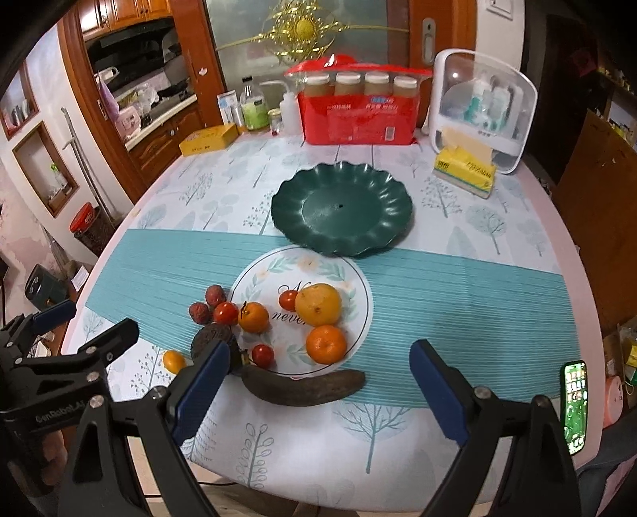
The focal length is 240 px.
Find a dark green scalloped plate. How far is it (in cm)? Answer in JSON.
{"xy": [346, 208], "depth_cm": 40.4}
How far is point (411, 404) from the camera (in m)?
0.235
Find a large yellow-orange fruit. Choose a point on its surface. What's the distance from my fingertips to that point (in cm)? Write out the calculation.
Where the fingertips would meet: at (321, 340), depth ≈ 12.9 cm
Large yellow-orange fruit: at (317, 304), depth ≈ 26.8 cm
Forward = object depth − fingertip depth = 26.8 − 12.9 = 13.9 cm
Right of the fingertips ≈ -0.4 cm
Down from the fingertips ≈ -0.3 cm
Straight-line distance = √(forward² + right² + down²) = √(13.9² + (-0.4)² + (-0.3)²) = 13.9 cm
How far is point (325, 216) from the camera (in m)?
0.399
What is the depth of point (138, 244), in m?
0.428
